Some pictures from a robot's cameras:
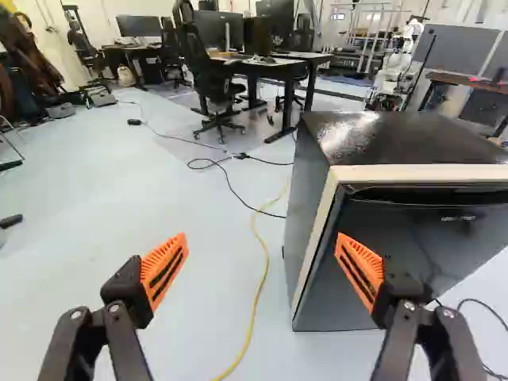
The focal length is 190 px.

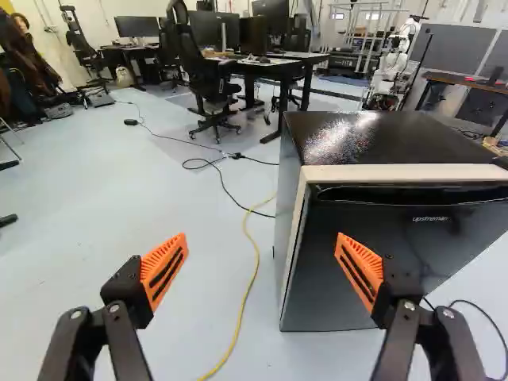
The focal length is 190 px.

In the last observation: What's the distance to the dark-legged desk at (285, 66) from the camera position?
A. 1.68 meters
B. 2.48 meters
A
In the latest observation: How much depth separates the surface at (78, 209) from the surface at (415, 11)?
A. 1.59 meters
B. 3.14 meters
B
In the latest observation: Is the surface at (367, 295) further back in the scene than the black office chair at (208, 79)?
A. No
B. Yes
A
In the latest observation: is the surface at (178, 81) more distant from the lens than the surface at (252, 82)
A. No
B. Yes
B
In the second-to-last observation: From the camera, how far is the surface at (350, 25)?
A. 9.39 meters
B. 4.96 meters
B
